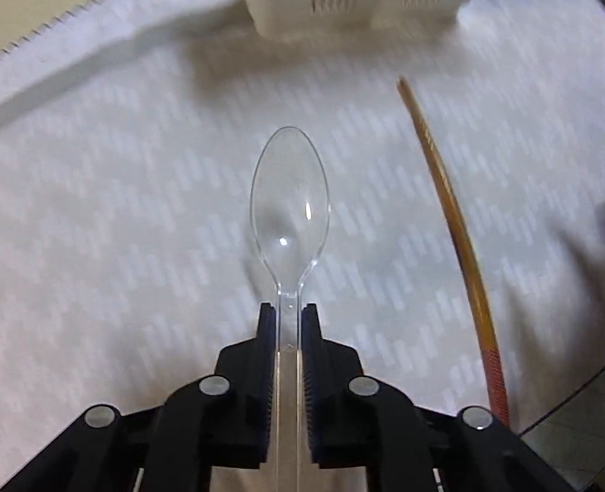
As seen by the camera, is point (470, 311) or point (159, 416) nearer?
point (159, 416)

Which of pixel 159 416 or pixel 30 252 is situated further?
pixel 30 252

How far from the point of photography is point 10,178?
0.507 feet

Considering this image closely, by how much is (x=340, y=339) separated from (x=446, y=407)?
64 mm

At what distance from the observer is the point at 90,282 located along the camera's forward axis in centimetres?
15.1

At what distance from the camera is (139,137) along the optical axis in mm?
161

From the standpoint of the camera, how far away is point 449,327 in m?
0.157

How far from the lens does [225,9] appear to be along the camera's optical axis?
0.571 feet

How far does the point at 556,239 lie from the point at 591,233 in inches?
1.33

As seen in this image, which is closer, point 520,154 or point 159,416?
point 159,416

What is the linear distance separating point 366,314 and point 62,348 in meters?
0.146

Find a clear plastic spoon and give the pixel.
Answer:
(290, 205)

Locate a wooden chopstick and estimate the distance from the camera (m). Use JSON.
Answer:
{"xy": [454, 223], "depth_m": 0.164}

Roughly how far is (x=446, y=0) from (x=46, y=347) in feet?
0.922

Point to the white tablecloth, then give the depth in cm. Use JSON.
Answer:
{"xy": [112, 193], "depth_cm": 15.7}

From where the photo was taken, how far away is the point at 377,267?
15.9cm

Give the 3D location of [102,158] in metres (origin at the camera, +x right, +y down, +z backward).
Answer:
(-0.099, -0.042, -0.159)

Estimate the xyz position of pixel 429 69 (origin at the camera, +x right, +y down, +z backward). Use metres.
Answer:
(0.071, -0.095, -0.175)

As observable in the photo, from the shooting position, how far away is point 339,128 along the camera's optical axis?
0.167 metres

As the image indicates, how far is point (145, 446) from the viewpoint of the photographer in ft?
0.211
